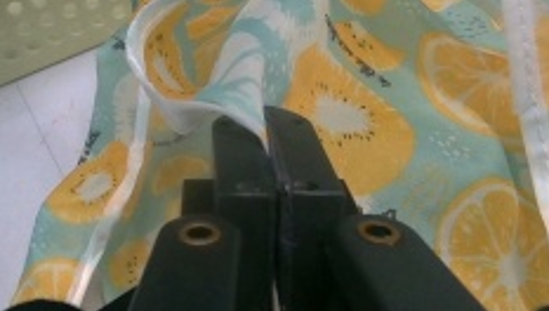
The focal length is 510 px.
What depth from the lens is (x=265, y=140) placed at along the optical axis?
9.9 centimetres

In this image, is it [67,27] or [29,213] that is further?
[67,27]

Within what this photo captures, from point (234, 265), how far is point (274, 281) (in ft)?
0.063

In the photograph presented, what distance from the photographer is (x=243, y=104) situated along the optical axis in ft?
0.385

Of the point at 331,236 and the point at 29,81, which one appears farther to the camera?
the point at 29,81

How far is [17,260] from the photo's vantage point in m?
0.248

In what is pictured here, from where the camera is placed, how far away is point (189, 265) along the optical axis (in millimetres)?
65

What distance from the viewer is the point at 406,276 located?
6.6 centimetres

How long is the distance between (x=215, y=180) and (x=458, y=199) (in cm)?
14.4

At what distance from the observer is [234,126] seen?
0.361ft

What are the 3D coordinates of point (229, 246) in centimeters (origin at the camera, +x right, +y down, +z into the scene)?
(-0.6, 1.2, 7.0)

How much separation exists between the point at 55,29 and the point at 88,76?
3.6cm

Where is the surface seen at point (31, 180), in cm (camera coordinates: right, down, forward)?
(-13.7, 1.4, 27.6)

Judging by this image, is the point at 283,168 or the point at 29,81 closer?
the point at 283,168

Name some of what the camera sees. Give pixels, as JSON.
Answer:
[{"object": "fruit-print bag", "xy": [441, 76]}]

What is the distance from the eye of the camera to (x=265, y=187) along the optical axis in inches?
3.26

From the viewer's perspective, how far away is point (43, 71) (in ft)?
1.066
